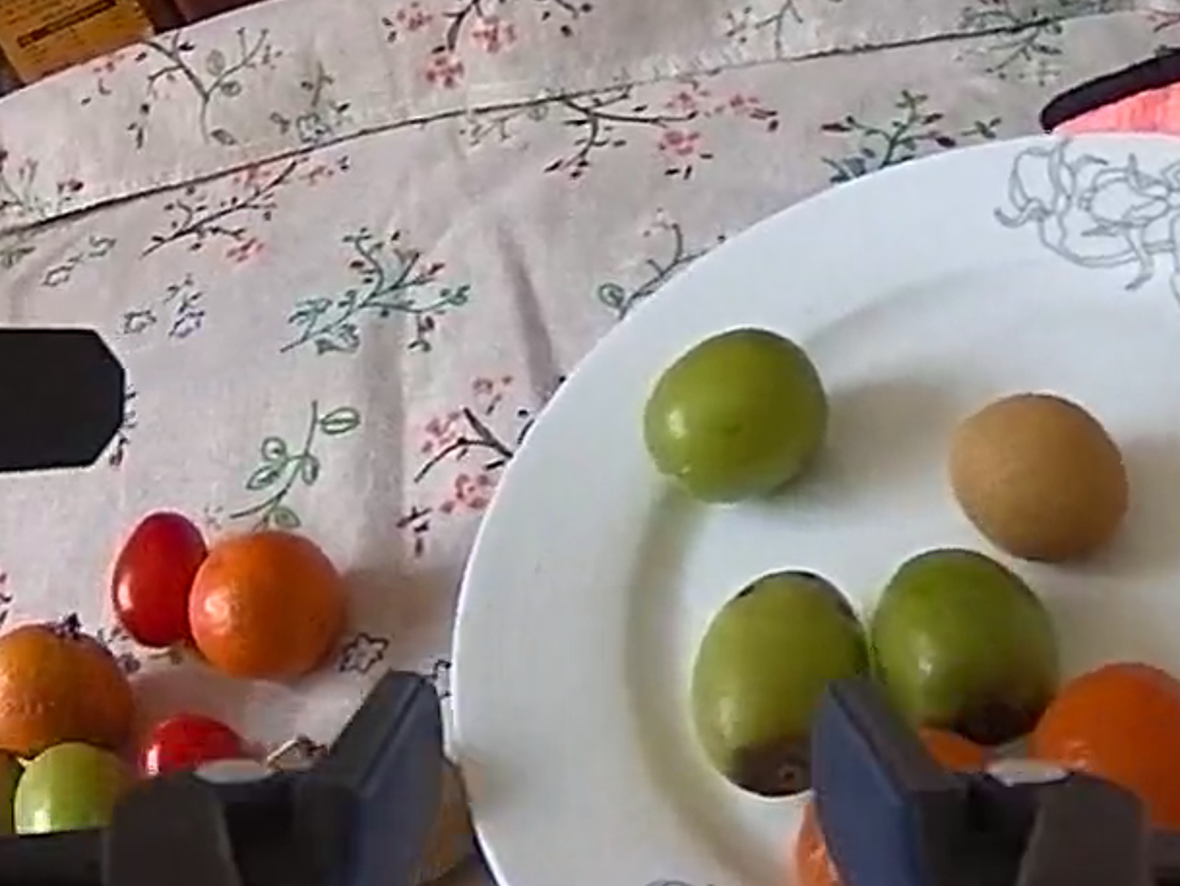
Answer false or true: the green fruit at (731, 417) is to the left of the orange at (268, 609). False.
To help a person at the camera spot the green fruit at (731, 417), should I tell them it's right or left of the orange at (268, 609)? Right.
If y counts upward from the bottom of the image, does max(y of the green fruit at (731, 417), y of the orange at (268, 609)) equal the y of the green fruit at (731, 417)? Yes.
